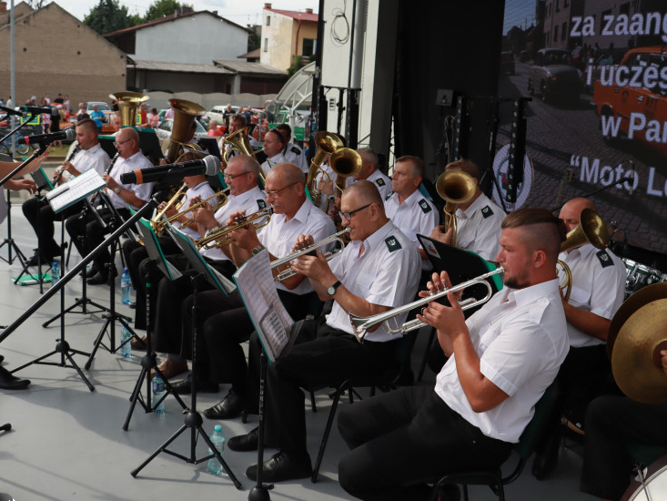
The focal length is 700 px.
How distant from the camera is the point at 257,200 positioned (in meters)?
5.58

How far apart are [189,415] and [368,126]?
22.8ft

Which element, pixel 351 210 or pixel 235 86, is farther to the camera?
pixel 235 86

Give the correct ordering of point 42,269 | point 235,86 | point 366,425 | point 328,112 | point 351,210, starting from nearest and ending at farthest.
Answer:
1. point 366,425
2. point 351,210
3. point 42,269
4. point 328,112
5. point 235,86

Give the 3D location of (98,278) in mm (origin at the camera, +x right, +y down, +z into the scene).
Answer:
(-2557, 303, 7618)

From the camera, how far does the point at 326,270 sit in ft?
12.8

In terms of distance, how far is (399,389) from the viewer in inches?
135

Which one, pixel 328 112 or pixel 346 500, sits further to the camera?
pixel 328 112

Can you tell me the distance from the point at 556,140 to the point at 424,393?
14.1 ft

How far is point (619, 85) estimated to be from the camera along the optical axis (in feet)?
20.1

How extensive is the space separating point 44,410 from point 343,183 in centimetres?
354

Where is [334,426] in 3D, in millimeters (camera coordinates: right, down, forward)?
(6, 1165, 4604)

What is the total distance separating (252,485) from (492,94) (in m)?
5.94

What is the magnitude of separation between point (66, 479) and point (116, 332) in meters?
2.41

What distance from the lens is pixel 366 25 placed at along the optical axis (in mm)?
10010

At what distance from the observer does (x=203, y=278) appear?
16.3ft

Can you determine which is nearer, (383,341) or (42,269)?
(383,341)

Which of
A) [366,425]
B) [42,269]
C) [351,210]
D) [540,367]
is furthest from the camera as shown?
[42,269]

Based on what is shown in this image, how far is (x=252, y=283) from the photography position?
3111 millimetres

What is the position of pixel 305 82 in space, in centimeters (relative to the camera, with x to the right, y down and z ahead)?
(-95, -567, 2376)

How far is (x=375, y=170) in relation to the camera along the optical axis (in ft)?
23.9

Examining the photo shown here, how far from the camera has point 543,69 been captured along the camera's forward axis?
7040 mm

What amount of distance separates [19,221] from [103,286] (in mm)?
3334
